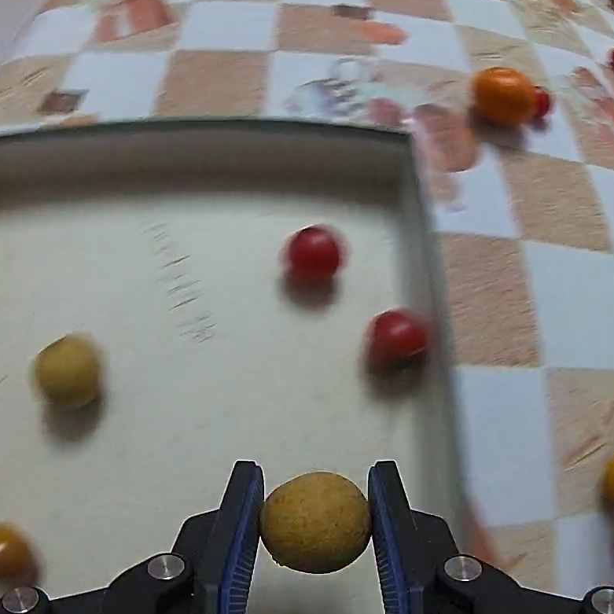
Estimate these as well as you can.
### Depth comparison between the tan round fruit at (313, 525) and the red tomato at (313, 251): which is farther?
The red tomato.

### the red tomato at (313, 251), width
2.2 cm.

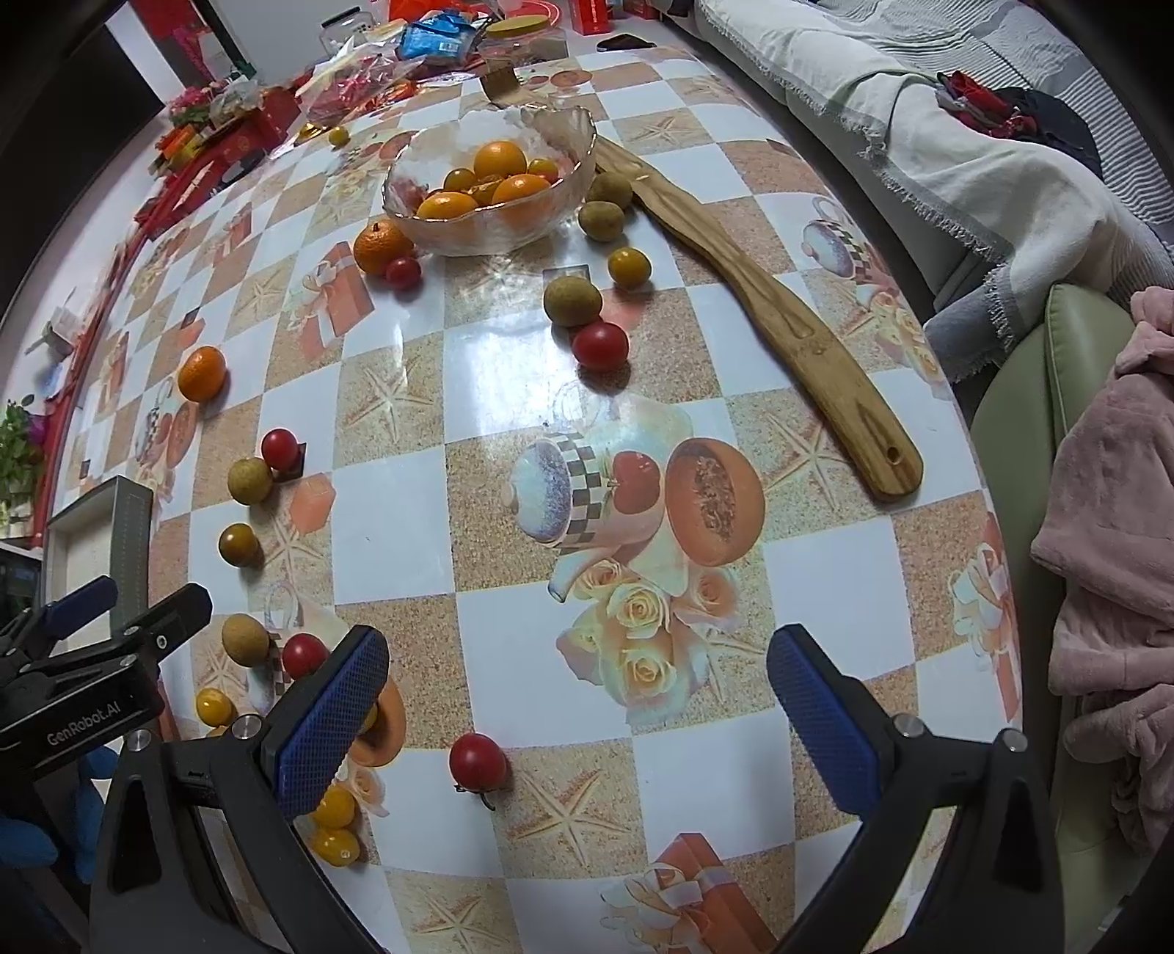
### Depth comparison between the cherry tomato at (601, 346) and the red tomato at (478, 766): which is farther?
The cherry tomato.

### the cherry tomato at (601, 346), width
2.4 cm.

